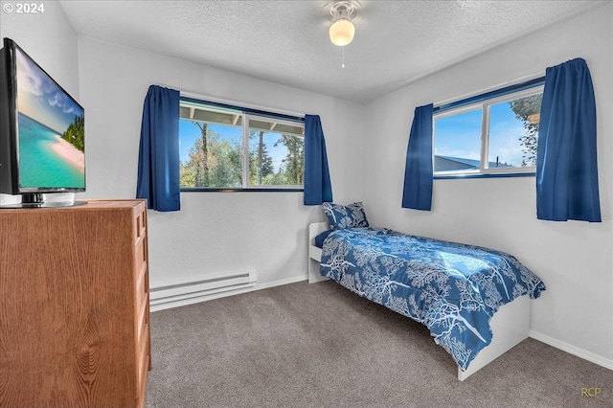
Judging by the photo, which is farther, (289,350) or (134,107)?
(134,107)

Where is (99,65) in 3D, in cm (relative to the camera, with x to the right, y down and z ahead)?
(-180, -120, 228)

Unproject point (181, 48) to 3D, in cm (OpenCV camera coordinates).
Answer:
(-113, -141, 238)

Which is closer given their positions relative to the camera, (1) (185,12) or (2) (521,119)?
(1) (185,12)

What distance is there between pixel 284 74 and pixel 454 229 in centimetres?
245

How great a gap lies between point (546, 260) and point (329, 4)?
253cm

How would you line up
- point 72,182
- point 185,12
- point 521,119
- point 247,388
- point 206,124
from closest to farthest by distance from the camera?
point 72,182 → point 247,388 → point 185,12 → point 521,119 → point 206,124

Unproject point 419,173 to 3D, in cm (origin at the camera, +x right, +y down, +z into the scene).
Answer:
(128, -34, 300)

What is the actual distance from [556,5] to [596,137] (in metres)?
0.95

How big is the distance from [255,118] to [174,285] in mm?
1991

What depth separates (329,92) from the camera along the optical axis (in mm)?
3422

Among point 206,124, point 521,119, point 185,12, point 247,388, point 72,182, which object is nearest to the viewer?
point 72,182

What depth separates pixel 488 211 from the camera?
8.01 feet

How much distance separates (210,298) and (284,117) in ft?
7.35

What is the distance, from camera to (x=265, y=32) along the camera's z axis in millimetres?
2111

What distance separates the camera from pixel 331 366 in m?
1.75

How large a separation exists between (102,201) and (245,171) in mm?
1768

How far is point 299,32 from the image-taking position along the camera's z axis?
2.11m

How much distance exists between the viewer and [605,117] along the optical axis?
182 cm

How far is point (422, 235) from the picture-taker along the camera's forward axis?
10.0 ft

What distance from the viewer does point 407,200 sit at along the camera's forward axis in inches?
122

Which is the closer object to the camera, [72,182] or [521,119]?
[72,182]

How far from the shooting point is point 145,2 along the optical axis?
1.80 meters
